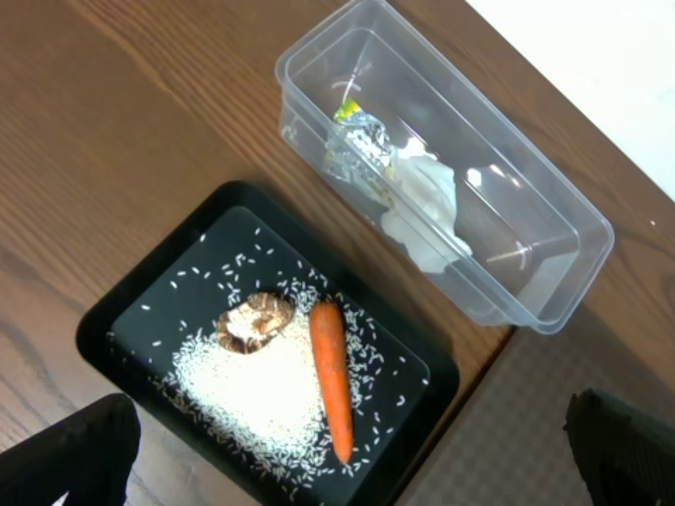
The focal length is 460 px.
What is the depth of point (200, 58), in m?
0.447
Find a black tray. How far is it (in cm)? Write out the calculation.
Position in the image: (241, 219)
Endpoints: (149, 255), (406, 467)
Span in the image = √((406 - 149)² + (467 - 255)²) = 333 px
True span ≈ 28.7 cm
Depth = focal length · true span / span in the image = 460 · 28.7 / 333 = 39.6 cm
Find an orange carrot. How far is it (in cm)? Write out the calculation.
Position in the image: (328, 336)
Endpoints: (322, 302), (345, 463)
Span in the image = √((345 - 322)² + (463 - 302)²) = 163 px
True span ≈ 13.7 cm
Depth = focal length · true span / span in the image = 460 · 13.7 / 163 = 38.7 cm
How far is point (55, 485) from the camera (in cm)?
6.9
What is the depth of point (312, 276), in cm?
42.4
